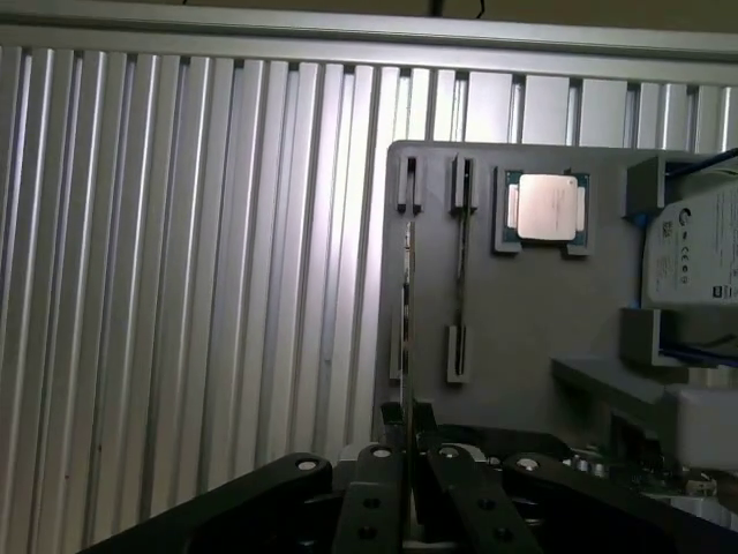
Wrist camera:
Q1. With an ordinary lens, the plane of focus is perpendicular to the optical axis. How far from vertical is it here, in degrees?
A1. approx. 86 degrees

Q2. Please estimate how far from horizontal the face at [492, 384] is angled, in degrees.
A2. approx. 0 degrees

